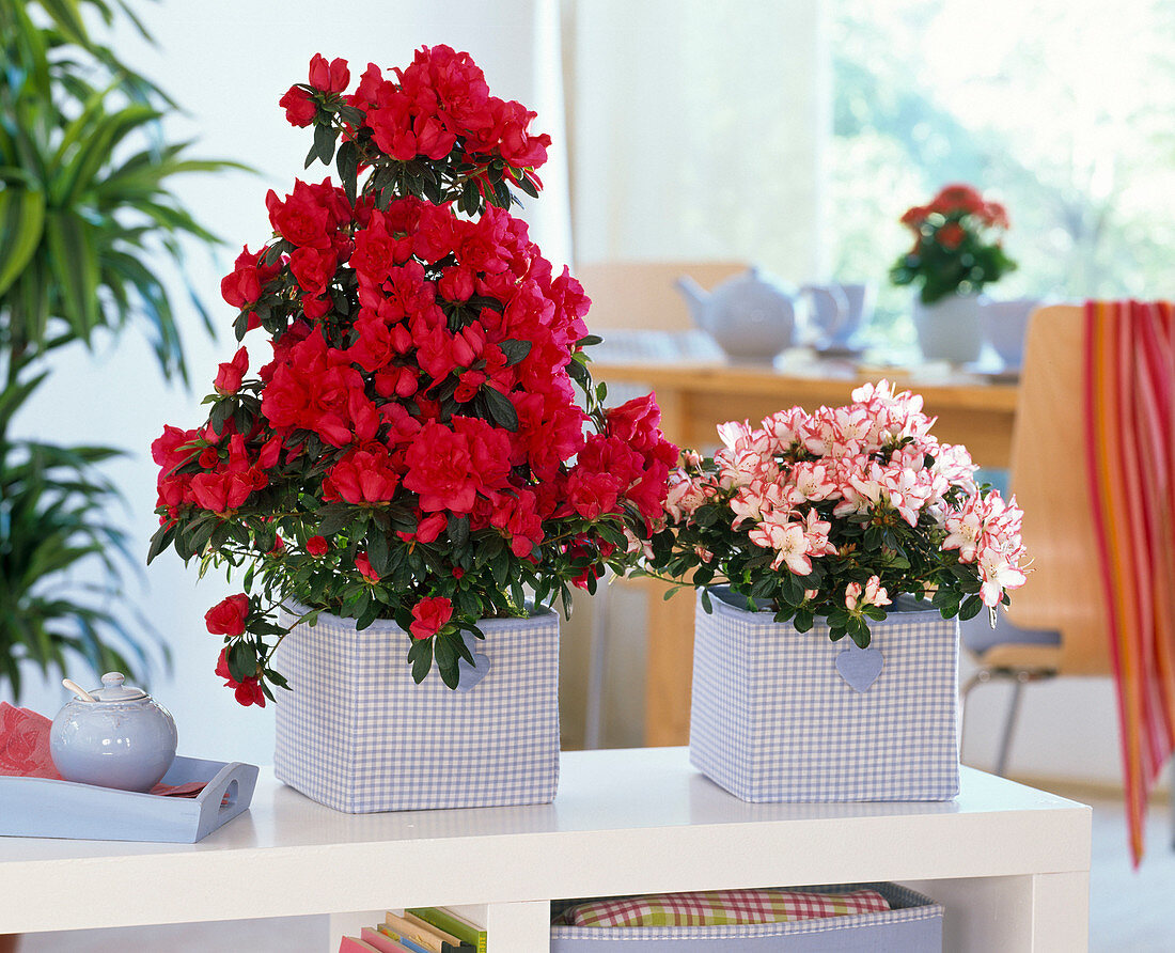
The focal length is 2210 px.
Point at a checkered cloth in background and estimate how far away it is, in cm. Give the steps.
Location: (723, 908)
Endpoints: (561, 918), (888, 902)
Span in the image = sqrt((888 - 561)**2 + (918 - 902)**2) = 327 px
True span ~ 25.6 cm
Depth = focal length * true span / span in the image = 2210 * 25.6 / 327 = 173.0 cm
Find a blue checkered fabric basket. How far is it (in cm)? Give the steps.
Location: (418, 724)
Endpoints: (277, 717), (559, 721)
Span in the image = sqrt((559 - 277)**2 + (721 - 717)**2) = 282 px
True span ~ 21.4 cm
Depth = focal length * true span / span in the image = 2210 * 21.4 / 282 = 167.7 cm
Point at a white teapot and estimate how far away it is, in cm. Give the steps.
Location: (753, 312)
Endpoints: (690, 313), (843, 309)
Span in the image = sqrt((843 - 690)**2 + (313 - 309)**2) = 153 px
True span ~ 24.0 cm
Depth = focal length * true span / span in the image = 2210 * 24.0 / 153 = 346.7 cm
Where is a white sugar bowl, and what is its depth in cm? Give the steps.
Location: (113, 737)
Endpoints: (49, 733), (175, 741)
Span in the image = sqrt((175 - 49)**2 + (741 - 733)**2) = 126 px
True span ~ 9.3 cm
Depth = focal length * true span / span in the image = 2210 * 9.3 / 126 = 163.1 cm
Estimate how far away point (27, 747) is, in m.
1.70
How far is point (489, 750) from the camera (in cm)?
168.9
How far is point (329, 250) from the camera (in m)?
1.64
